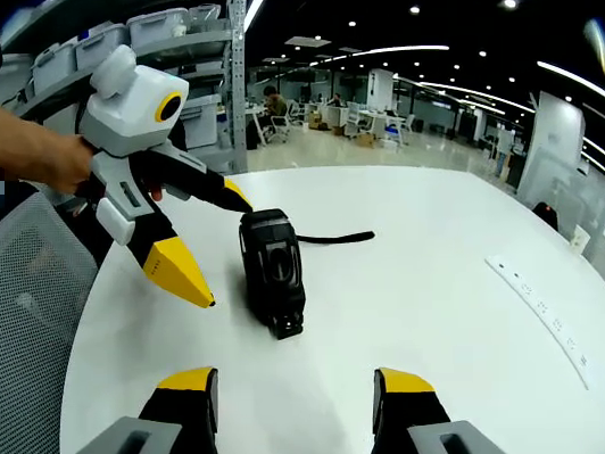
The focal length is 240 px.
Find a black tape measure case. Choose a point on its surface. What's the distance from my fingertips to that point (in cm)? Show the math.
Where the fingertips would meet: at (304, 362), depth ≈ 12.5 cm
Black tape measure case: at (268, 244), depth ≈ 19.4 cm
Forward = object depth - fingertip depth = 19.4 - 12.5 = 6.9 cm
Right of the fingertips ≈ -2.7 cm
Down from the fingertips ≈ -6.9 cm
Straight-line distance = √(forward² + right² + down²) = √(6.9² + (-2.7)² + (-6.9)²) = 10.1 cm
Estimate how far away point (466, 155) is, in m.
3.976
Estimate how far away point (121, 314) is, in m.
0.214
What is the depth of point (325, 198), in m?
0.447
